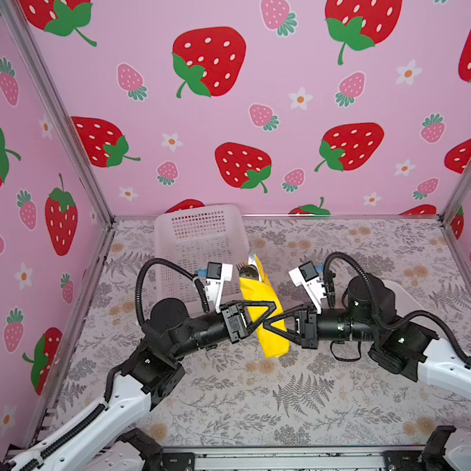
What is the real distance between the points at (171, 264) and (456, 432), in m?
0.606
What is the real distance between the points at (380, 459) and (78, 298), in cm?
93.2
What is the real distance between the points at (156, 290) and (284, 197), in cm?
54.1
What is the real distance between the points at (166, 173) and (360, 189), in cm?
64.2
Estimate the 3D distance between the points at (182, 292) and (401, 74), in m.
0.835
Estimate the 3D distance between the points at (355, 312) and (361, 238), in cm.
65.9
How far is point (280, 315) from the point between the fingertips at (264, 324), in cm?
3.6
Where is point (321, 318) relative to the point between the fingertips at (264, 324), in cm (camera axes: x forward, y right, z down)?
-4.3, 9.9, -2.0
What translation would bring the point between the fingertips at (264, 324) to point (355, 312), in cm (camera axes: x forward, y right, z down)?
-9.2, 14.6, -3.8
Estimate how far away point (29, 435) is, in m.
0.851
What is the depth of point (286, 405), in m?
0.845
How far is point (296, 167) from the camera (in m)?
1.136
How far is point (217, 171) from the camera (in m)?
1.137
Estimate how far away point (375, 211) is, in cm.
127.6
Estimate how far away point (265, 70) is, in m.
0.909
